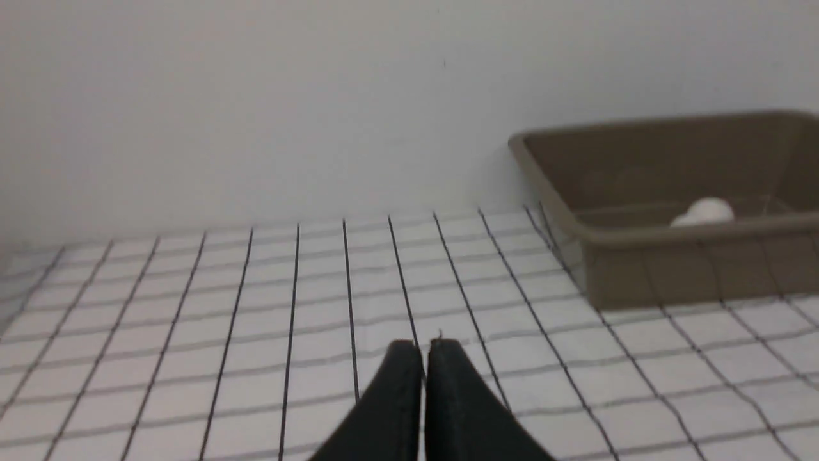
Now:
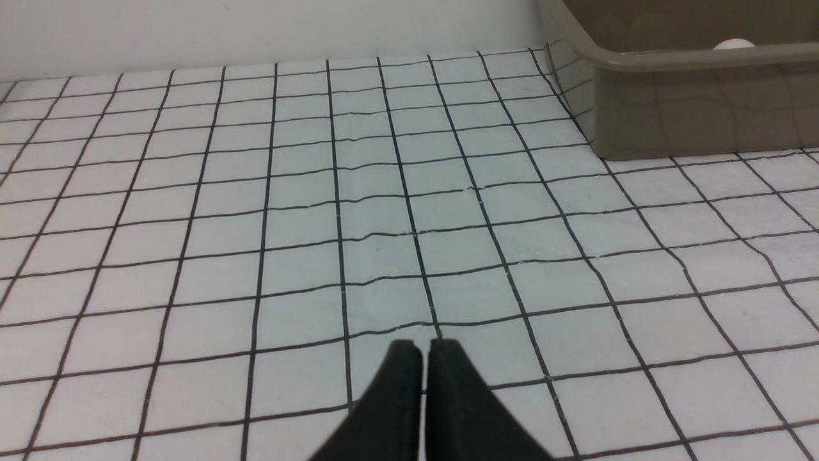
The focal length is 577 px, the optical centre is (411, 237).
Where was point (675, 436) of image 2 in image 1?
out of view
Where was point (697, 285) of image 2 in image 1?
[691, 433]
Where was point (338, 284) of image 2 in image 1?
hidden
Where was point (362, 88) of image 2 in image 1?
[375, 245]
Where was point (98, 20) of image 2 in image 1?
[142, 192]
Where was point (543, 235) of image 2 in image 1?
[545, 385]
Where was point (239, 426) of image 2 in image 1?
out of view
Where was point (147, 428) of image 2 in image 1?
out of view
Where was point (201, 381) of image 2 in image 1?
out of view
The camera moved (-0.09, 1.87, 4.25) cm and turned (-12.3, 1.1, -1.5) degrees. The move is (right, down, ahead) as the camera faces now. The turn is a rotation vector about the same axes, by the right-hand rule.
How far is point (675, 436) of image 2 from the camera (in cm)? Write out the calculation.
Same point in image 1: out of view, so can't triangulate
Estimated depth ~ 26.0 cm
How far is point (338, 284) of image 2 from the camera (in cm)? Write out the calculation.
Same point in image 1: hidden, so can't triangulate
Estimated depth ~ 33.7 cm
